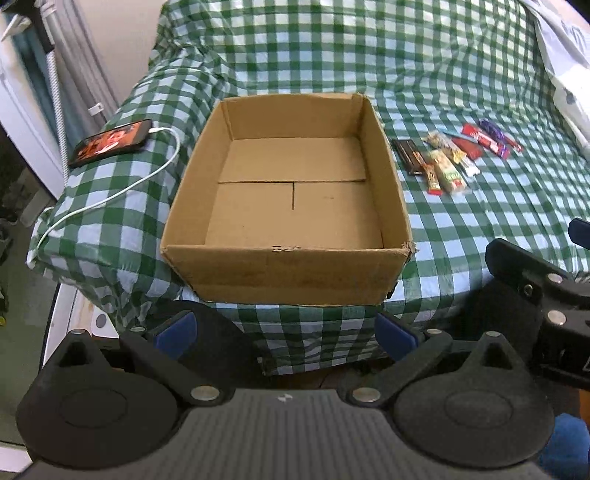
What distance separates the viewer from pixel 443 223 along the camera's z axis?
0.42m

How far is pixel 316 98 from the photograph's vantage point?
0.47 meters

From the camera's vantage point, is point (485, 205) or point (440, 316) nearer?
point (440, 316)

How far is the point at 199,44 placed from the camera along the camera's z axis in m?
0.59

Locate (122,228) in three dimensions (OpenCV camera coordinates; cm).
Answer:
(-21.2, -2.4, 30.8)

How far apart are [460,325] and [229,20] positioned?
0.91 metres

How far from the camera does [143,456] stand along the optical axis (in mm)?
35

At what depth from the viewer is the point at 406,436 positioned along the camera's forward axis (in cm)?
4.3

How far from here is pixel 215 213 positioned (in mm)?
447

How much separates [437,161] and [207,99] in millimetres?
552

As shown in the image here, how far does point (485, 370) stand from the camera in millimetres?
58

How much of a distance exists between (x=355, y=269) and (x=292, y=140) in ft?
1.15

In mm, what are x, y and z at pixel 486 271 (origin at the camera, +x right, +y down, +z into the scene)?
(331, 41, 367)

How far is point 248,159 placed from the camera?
51.3 cm

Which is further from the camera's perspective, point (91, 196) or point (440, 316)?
point (440, 316)

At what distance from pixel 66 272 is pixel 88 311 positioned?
2.633 ft

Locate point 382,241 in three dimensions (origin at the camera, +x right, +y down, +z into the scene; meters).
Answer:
(0.138, -0.008, 0.380)

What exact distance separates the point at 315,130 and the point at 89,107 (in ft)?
2.45

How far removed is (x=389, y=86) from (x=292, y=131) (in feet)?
1.19

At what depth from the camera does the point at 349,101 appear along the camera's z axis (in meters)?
0.47

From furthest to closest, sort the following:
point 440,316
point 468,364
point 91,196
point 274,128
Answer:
point 274,128 → point 440,316 → point 91,196 → point 468,364

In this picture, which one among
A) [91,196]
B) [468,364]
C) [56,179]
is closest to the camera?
[468,364]

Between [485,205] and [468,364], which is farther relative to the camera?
[485,205]
